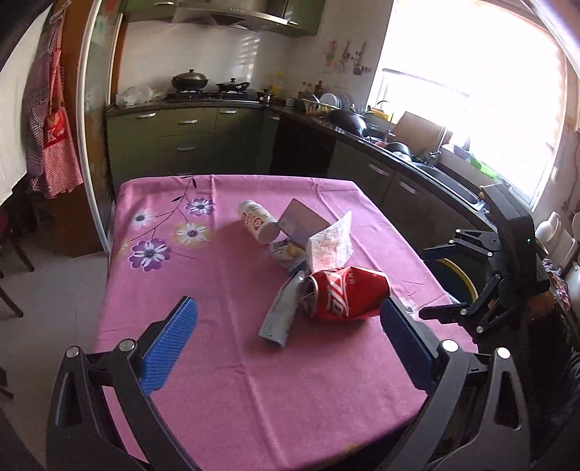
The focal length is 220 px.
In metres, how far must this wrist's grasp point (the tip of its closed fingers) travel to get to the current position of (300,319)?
0.163

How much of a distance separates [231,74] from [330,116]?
1.238m

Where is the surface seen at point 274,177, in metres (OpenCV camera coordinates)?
(-0.033, -0.149, 0.538)

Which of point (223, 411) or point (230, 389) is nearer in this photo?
point (223, 411)

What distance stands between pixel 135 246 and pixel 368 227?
0.477m

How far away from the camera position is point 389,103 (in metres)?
1.340

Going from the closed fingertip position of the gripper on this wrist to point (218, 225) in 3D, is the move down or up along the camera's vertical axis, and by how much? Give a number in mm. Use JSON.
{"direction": "up", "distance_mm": 57}

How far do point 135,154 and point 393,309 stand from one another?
1.796 metres

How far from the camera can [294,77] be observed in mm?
1827

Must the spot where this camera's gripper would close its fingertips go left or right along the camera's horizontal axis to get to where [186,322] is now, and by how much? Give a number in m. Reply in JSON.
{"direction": "left", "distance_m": 0.049}

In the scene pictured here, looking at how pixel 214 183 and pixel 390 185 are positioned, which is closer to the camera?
pixel 214 183

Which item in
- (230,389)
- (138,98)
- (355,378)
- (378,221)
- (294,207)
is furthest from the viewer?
(138,98)

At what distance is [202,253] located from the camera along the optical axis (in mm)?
329

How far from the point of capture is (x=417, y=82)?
1.099m

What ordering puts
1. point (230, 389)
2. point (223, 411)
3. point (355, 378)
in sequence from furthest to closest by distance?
point (355, 378) > point (230, 389) > point (223, 411)

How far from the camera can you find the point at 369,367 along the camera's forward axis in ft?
0.763

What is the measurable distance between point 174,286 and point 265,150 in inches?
64.54

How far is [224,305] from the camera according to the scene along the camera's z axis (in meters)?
0.268

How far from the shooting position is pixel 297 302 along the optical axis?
270 millimetres

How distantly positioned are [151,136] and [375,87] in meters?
1.718

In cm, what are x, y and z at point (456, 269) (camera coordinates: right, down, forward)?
(51.2, 9.5, 53.2)

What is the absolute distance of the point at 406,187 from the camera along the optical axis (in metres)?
0.838

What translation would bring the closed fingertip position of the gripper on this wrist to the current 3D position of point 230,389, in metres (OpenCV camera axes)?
(-0.060, 0.122, 0.056)

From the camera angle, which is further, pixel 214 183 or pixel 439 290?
pixel 214 183

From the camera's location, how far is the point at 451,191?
2.360ft

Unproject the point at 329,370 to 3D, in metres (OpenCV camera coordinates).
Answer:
(0.049, 0.156, 0.224)

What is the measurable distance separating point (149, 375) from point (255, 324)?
0.679 ft
